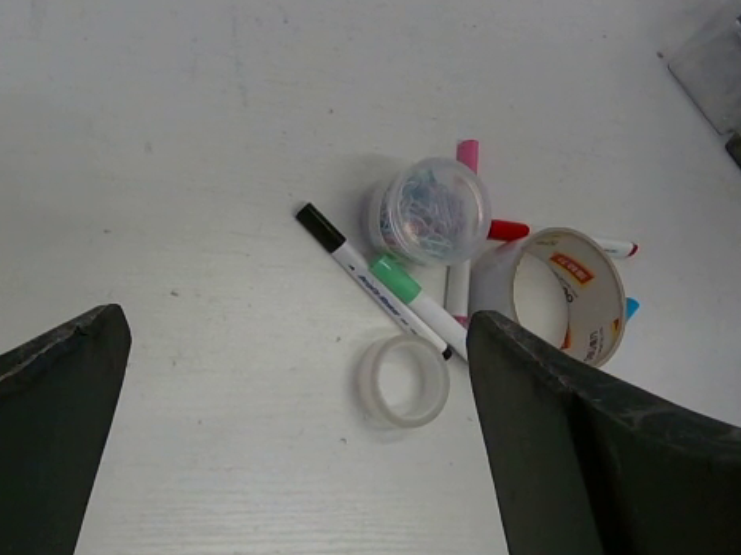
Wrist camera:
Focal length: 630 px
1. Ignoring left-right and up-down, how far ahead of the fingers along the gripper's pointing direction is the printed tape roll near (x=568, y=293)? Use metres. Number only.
0.158
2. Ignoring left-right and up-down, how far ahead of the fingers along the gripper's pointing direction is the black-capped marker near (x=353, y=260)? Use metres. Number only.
0.141
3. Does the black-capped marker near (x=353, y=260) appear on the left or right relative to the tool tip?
right
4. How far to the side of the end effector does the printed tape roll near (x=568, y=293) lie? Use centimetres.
right 17.0
